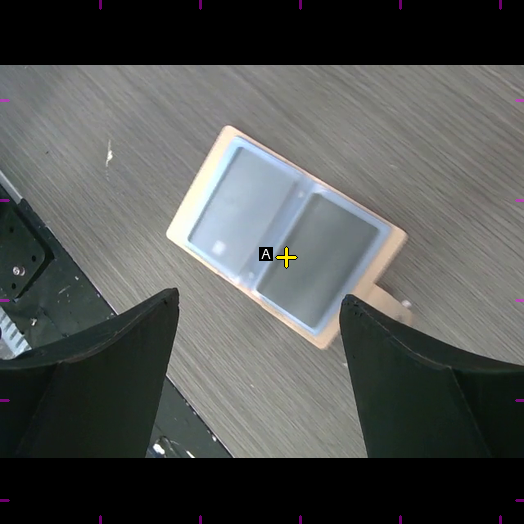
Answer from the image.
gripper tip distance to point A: 3.9 inches.
